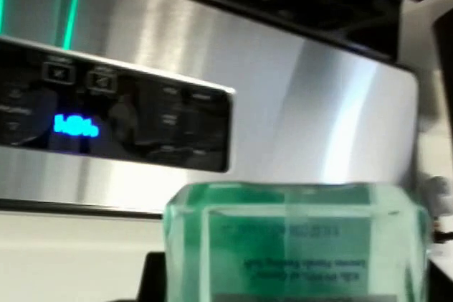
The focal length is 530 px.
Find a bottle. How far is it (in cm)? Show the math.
Position in the image: (297, 257)
Endpoints: (168, 286), (425, 289)
Apparent size = sqrt((425 - 168)^2 + (289 - 286)^2) = 257 px
True size ≈ 6.4 cm
Depth = focal length * true size / apparent size = 530 * 6.4 / 257 = 13.2 cm
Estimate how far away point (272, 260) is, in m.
0.129
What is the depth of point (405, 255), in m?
0.132
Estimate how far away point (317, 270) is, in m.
0.129
